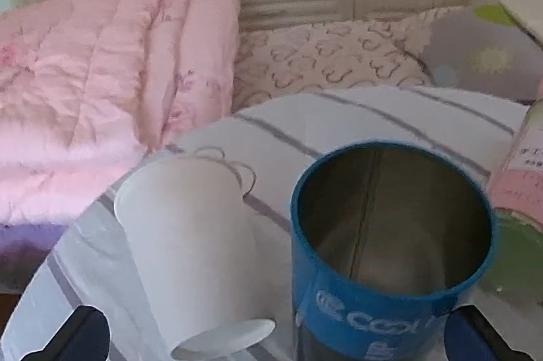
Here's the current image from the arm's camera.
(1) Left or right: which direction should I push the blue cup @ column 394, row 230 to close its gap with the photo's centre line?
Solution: left
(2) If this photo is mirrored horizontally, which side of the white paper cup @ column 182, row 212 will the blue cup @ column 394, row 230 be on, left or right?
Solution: left
